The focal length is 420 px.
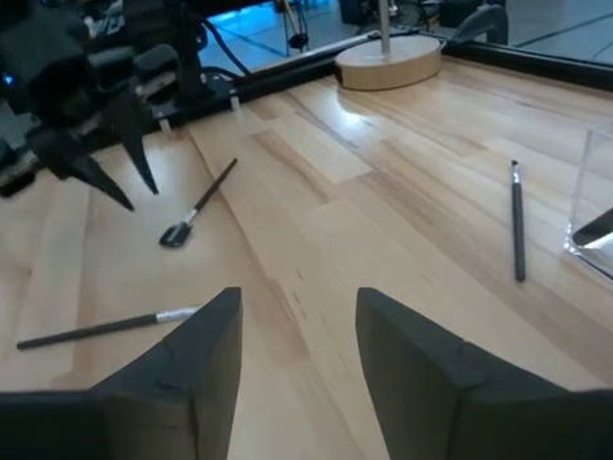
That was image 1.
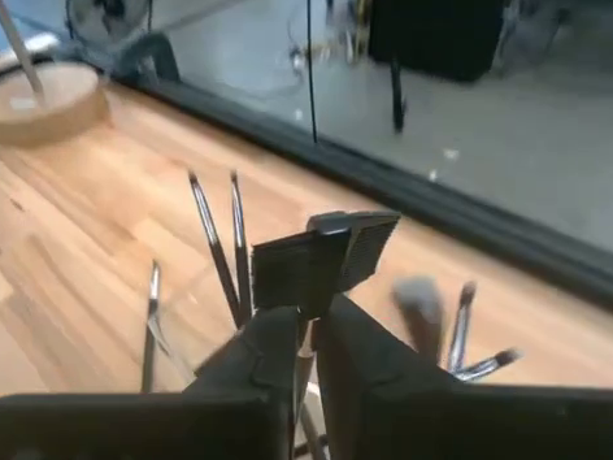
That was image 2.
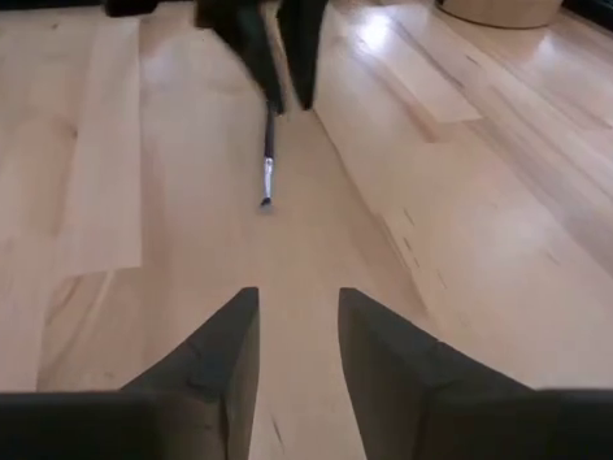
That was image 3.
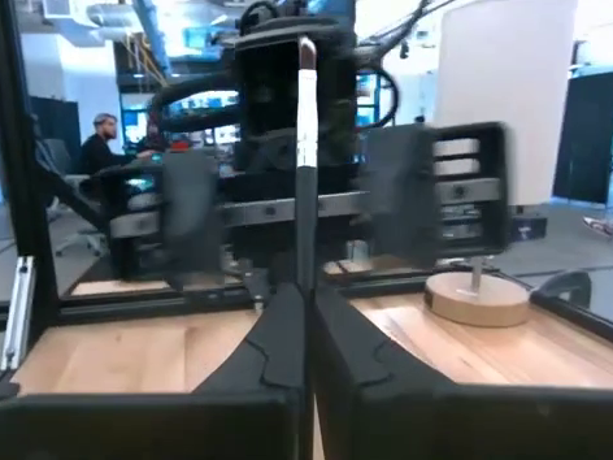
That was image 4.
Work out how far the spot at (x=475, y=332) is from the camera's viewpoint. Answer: approx. 58.8 cm
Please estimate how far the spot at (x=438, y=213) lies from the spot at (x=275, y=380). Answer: approx. 13.0 cm
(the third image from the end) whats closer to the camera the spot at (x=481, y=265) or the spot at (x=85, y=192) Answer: the spot at (x=481, y=265)
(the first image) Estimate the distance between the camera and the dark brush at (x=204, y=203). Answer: approx. 39.7 cm
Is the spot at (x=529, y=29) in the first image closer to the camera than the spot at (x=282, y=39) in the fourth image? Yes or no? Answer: no
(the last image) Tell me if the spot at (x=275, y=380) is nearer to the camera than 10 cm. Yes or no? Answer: yes
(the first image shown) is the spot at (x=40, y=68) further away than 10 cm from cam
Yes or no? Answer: yes
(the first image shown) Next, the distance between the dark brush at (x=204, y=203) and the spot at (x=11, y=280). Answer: approx. 18.5 cm
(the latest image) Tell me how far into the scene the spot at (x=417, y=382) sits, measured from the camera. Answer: approx. 6.2 cm
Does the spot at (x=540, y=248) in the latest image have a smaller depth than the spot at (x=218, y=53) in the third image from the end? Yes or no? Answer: no
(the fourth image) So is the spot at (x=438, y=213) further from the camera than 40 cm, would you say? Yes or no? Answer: no
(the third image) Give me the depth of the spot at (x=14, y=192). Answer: approx. 24.9 cm
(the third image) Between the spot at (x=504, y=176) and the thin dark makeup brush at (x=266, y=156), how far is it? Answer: approx. 16.5 cm
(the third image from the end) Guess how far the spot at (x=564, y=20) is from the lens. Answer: approx. 266.7 cm
